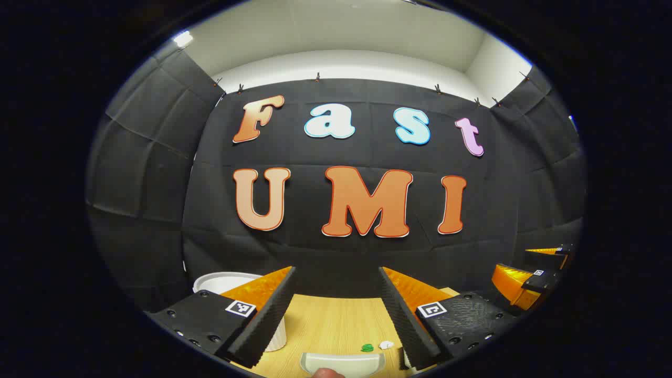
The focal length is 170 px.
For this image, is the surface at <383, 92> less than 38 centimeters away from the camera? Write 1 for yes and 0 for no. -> 0
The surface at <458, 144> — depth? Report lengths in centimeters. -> 68.8
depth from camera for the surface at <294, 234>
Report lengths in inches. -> 24.5
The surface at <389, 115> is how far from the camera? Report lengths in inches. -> 29.0
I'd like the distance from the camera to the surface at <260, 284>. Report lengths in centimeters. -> 10.2
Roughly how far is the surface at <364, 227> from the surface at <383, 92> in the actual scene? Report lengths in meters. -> 0.845
